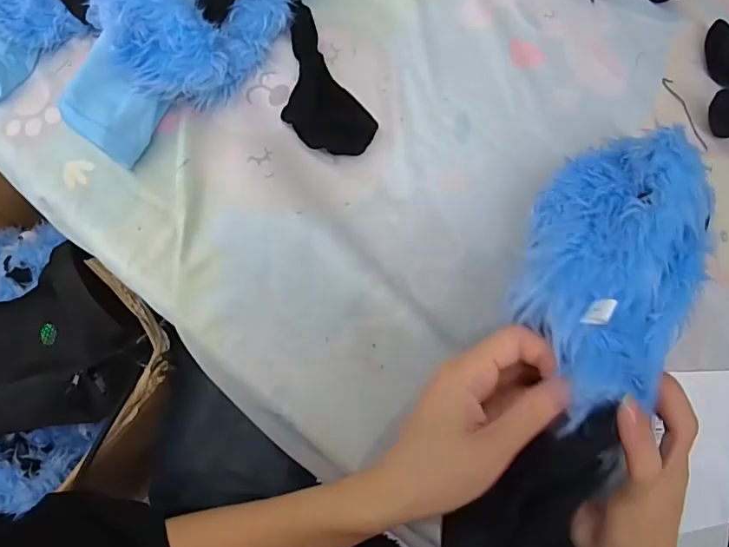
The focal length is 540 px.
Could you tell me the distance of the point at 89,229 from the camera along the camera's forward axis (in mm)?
341

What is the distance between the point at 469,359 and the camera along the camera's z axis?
0.849 feet

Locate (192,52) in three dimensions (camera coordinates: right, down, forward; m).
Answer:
(-0.110, -0.147, 0.319)

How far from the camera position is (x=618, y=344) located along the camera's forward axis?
0.229 metres

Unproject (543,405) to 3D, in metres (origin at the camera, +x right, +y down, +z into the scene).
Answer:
(0.089, 0.063, 0.241)

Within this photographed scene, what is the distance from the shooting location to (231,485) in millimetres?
438

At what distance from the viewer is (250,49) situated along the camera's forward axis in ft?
1.201

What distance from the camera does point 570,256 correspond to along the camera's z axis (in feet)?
0.836

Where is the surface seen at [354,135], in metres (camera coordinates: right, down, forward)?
(-0.005, -0.096, 0.368)

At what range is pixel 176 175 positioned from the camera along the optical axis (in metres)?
0.346

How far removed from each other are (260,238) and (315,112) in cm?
9.9

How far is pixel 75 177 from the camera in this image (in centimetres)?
34.5

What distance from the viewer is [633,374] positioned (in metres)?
0.227
